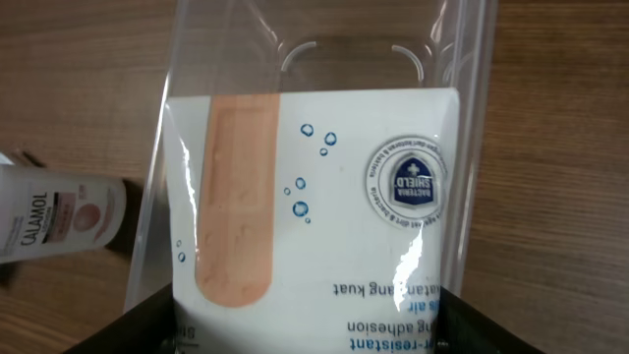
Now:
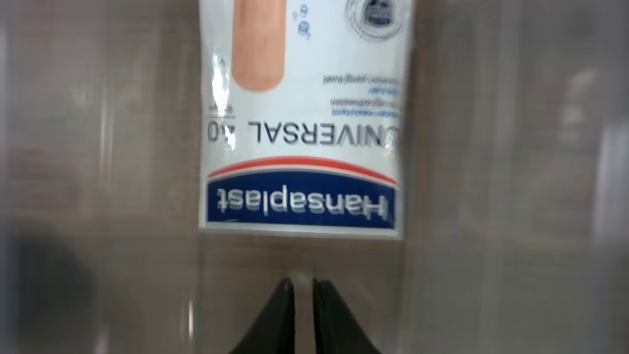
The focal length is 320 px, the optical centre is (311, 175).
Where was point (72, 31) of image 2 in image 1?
[199, 69]
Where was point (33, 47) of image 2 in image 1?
[177, 78]
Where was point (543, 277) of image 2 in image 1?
[530, 271]
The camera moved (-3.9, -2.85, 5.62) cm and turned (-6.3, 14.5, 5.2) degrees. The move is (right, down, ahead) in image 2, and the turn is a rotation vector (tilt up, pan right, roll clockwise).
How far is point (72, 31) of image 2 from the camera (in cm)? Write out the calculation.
Same point in image 1: (199, 69)
Lens distortion: small
Corrected for the turn = (199, 69) rotated by (6.3, -14.5, -5.2) degrees = (75, 26)
Disparity in y = 26 - 31 = -5 px, too small to triangulate
Estimated depth ~ 16.2 cm
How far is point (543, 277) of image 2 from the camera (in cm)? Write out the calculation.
Same point in image 1: (530, 271)
Lens distortion: small
Corrected for the turn = (530, 271) rotated by (6.3, -14.5, -5.2) degrees = (429, 210)
Disparity in x = 429 - 543 = -114 px
Pixels from centre = 429 - 311 = 118 px
Depth = (focal length * move right - pixels from centre * move ahead) / disparity = (320 * (-3.9) - 118 * 5.62) / (-114) = (-1248 - 663.16) / (-114) = -1911.16 / (-114) = 16.8 cm
